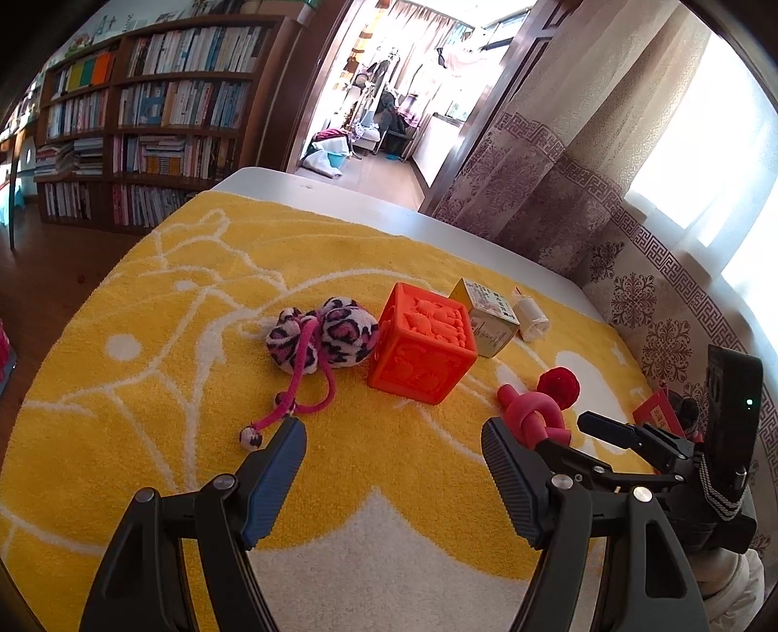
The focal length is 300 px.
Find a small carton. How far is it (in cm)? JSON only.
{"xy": [492, 319], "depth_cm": 23.3}
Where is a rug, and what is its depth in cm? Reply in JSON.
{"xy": [393, 532], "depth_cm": 12.8}
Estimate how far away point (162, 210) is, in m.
1.005
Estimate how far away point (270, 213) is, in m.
0.293
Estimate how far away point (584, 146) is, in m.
0.451
